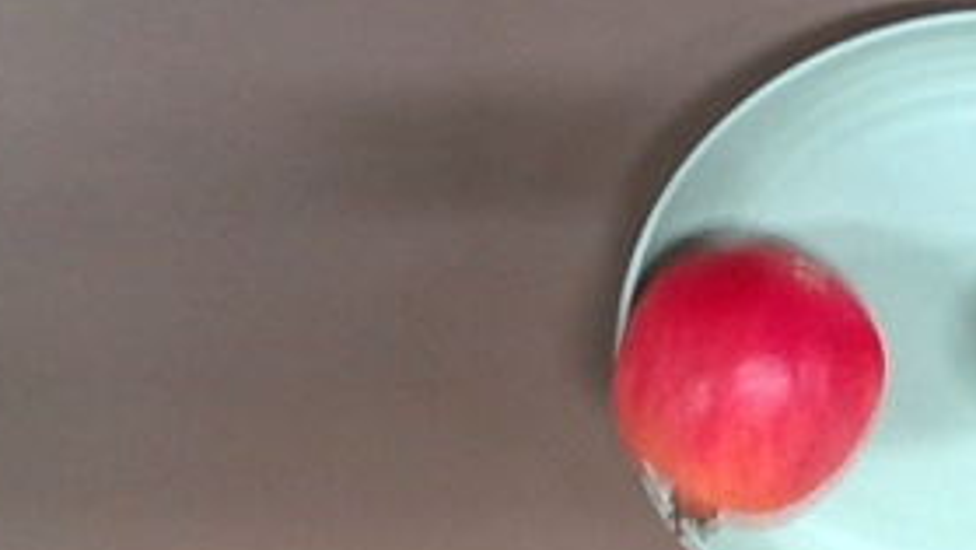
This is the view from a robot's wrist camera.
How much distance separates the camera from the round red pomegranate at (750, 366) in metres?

about 0.37m

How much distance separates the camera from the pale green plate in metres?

about 0.41m

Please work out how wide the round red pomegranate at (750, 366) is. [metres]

about 0.08m

